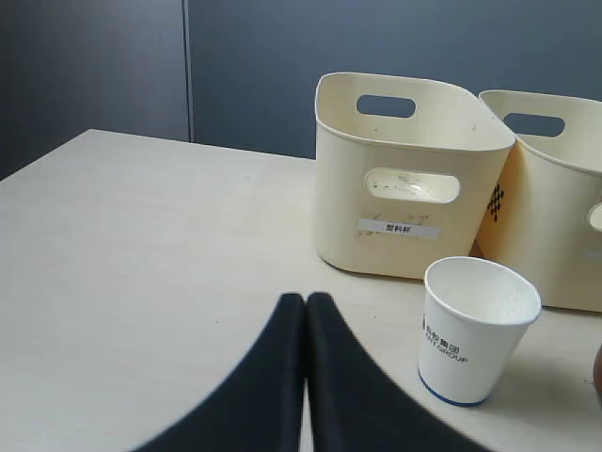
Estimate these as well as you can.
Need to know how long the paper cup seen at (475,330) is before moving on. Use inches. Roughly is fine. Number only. 4
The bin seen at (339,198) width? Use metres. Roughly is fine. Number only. 0.17
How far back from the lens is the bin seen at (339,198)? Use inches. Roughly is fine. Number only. 18
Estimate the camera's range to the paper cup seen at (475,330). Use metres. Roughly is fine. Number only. 0.31
